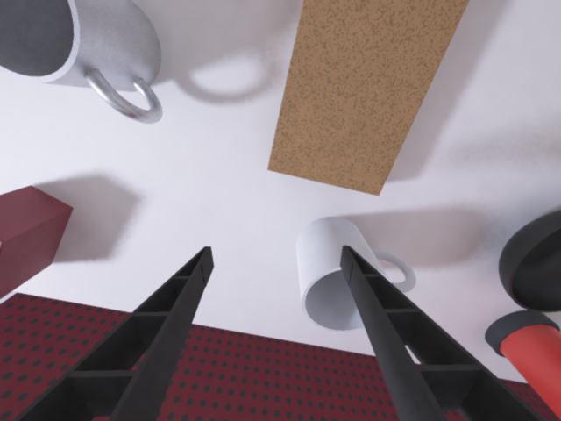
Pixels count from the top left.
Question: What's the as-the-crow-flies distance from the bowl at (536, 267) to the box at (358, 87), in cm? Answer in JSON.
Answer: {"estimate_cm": 34.2}

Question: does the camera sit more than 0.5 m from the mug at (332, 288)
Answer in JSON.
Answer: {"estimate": false}

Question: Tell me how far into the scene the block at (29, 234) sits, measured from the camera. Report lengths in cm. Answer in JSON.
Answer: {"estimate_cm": 21.7}

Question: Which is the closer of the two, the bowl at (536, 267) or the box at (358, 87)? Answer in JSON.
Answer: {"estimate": "box"}

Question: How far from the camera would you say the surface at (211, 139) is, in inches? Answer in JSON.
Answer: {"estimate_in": 8.8}

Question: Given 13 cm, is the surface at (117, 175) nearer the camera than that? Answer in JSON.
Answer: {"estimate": false}

